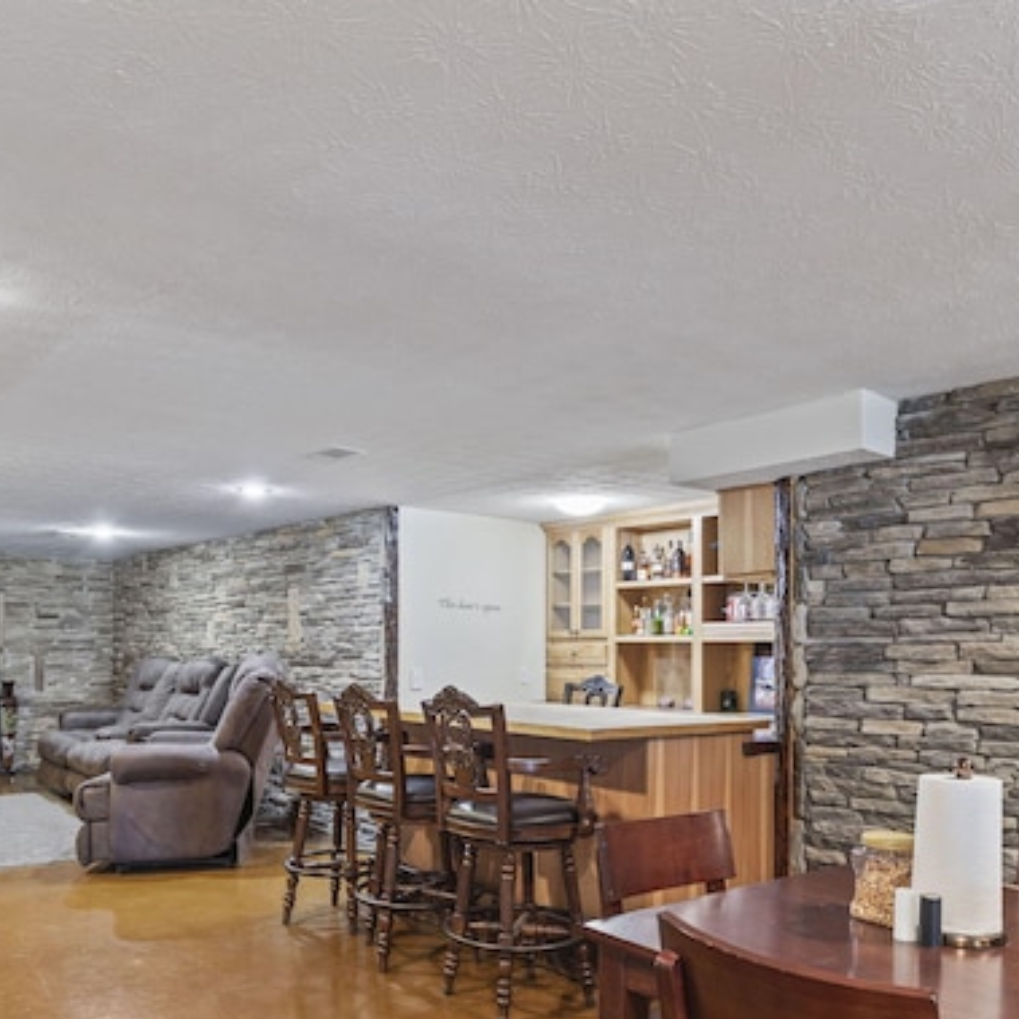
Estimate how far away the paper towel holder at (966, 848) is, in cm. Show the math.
Opposite edges: (961, 769), (960, 946)
True span ≈ 31.1 cm
Apparent span = √((961 - 960)² + (946 - 769)²) = 177 px
Focal length ≈ 980 px
Distance = focal length · true span / apparent span = 980 · 31.1 / 177 = 172.2 cm
